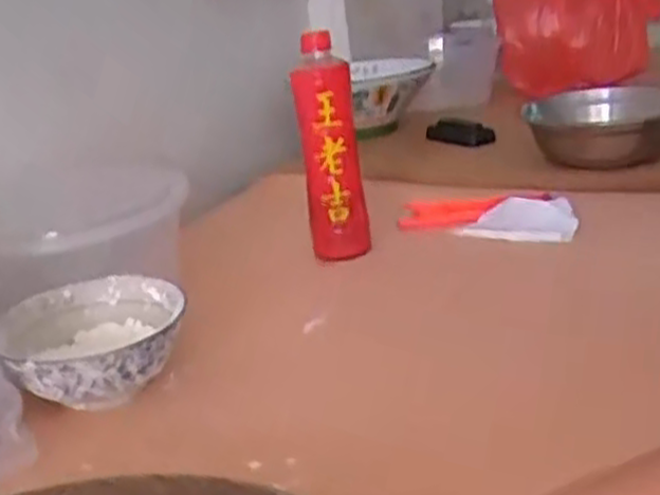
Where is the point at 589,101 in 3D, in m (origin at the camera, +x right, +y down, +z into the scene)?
(0.341, -0.193, 1.101)

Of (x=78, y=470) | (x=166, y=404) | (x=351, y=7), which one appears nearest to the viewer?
(x=78, y=470)

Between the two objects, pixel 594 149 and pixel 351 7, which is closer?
pixel 594 149

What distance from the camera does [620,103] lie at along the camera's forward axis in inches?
43.36

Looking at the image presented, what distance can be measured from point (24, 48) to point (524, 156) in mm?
588

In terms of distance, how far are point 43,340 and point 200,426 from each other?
0.528 ft

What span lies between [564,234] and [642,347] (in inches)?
5.67

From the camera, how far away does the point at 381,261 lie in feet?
2.824

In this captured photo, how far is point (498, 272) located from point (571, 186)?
0.696 ft

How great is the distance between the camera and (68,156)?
0.894 m

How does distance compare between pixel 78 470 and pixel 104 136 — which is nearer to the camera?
pixel 78 470

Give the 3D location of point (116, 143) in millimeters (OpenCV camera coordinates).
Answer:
(-234, -114, 909)

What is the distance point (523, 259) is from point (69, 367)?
18.84 inches

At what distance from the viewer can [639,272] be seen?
881mm

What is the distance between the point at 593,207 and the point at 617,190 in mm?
74

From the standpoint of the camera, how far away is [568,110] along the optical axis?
1106mm

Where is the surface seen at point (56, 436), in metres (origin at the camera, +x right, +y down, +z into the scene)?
(-0.192, 0.132, 0.580)

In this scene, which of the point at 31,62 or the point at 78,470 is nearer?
the point at 78,470

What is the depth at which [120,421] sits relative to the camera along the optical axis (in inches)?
24.06

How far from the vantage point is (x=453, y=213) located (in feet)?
3.041

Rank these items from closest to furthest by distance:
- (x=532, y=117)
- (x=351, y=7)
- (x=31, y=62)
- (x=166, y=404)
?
(x=166, y=404), (x=31, y=62), (x=532, y=117), (x=351, y=7)

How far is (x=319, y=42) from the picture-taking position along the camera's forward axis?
81.4 centimetres

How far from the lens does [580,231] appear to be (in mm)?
865
